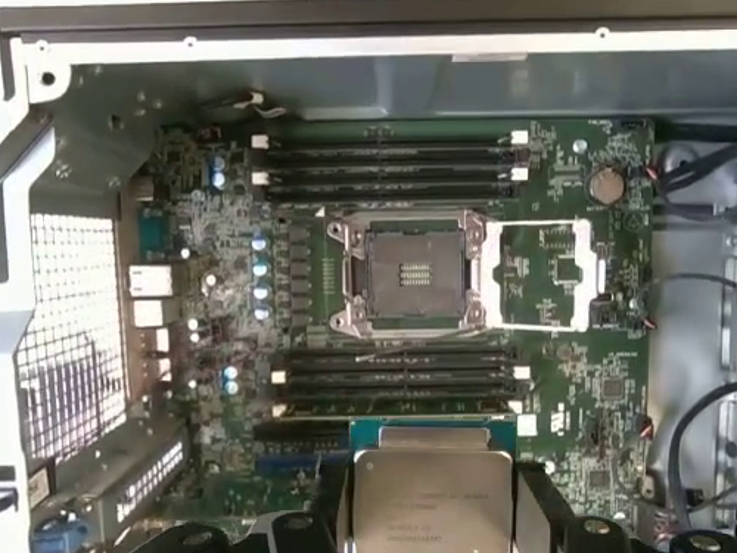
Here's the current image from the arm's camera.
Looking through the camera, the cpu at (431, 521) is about 155 millimeters away.
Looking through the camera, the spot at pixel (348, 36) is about 197 millimeters away.
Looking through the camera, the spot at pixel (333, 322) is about 353 millimeters away.
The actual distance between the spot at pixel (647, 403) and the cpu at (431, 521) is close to 251 millimeters.
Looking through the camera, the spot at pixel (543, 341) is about 351 millimeters away.
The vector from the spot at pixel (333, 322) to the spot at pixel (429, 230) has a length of 79 millimeters.
